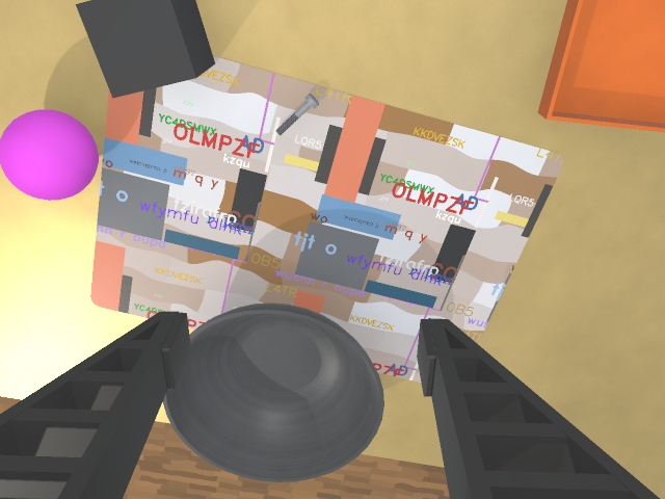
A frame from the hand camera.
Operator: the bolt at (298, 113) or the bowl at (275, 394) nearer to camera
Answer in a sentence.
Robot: Between the bolt at (298, 113) and the bowl at (275, 394), the one more in the foreground is the bolt.
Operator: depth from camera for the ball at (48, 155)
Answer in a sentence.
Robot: From the viewpoint of this photo, the ball at (48, 155) is 33.4 cm away.
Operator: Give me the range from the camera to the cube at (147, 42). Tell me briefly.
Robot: The depth of the cube at (147, 42) is 30.7 cm.
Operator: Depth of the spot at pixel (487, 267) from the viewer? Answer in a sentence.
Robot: Looking through the camera, the spot at pixel (487, 267) is about 42.0 cm away.
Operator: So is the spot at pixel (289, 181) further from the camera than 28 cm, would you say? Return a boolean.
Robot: true
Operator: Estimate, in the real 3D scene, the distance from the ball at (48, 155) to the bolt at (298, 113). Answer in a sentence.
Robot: Measured in 3D, the distance from the ball at (48, 155) to the bolt at (298, 113) is 15.2 cm.
